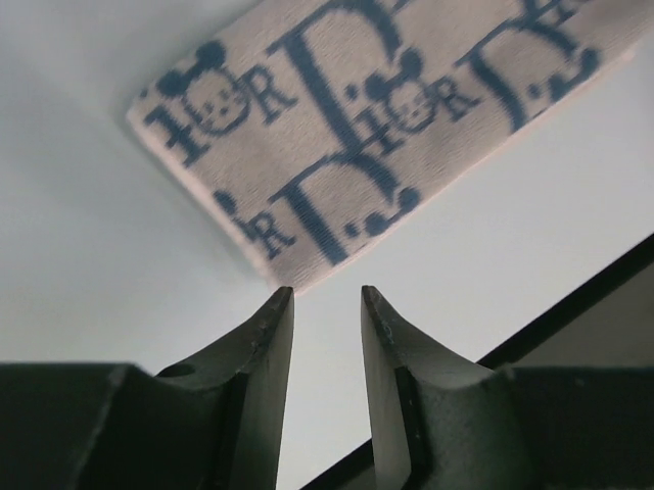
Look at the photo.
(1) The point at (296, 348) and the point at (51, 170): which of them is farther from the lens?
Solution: the point at (296, 348)
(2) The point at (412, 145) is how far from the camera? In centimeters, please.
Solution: ~20.5 centimeters
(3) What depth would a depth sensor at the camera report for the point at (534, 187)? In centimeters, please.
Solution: ~25.3 centimeters
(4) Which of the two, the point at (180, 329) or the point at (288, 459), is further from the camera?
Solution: the point at (288, 459)
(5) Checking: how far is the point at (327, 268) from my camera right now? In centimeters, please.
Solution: ~21.6 centimeters
